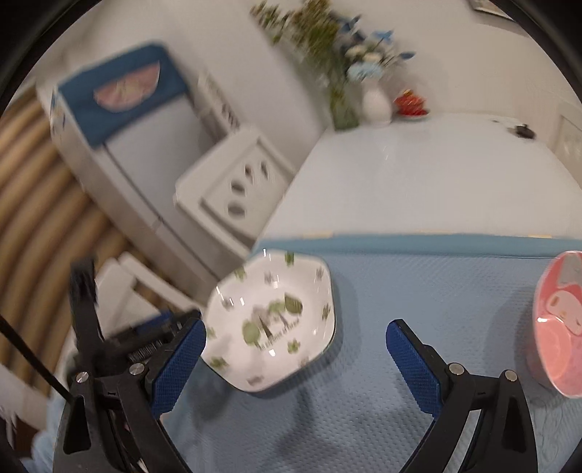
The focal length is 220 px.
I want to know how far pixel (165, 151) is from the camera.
about 74.2 cm
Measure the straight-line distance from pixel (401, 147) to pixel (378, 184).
about 17.5 cm
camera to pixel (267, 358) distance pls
about 24.2 cm
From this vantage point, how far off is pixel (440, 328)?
about 18.2 cm
